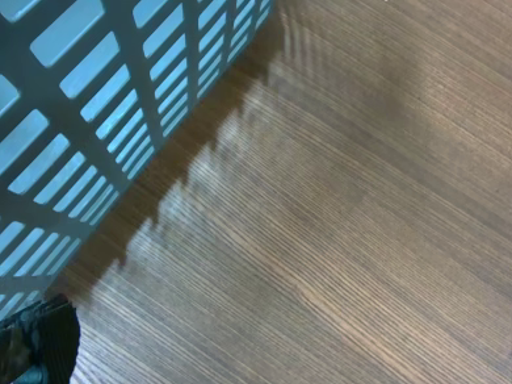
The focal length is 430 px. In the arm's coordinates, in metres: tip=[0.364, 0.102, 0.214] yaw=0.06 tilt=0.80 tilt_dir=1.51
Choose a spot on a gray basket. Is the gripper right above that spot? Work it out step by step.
Gray basket: pixel (64, 33)
Going straight down, the gripper lands at: (258, 314)
Error right in the image ≈ -0.068 m
Error up in the image ≈ 0.077 m
Image right, in the arm's axes = (cos(yaw), sin(yaw)) = (cos(0.06), sin(0.06)) = (0.998, 0.060)
Image up, in the arm's axes = (-sin(yaw), cos(yaw)) = (-0.060, 0.998)
Move = error right * image right + error up * image up = -0.068 * (0.998, 0.060) + 0.077 * (-0.060, 0.998) = (-0.072, 0.073) m
Target = tip + move = (0.364, 0.102) + (-0.072, 0.073) = (0.292, 0.175) m
Length of the move = sqrt((-0.072)^2 + 0.073^2) = 0.103 m
Lined up (within 0.02 m)? 0.103 >= 0.02, so no
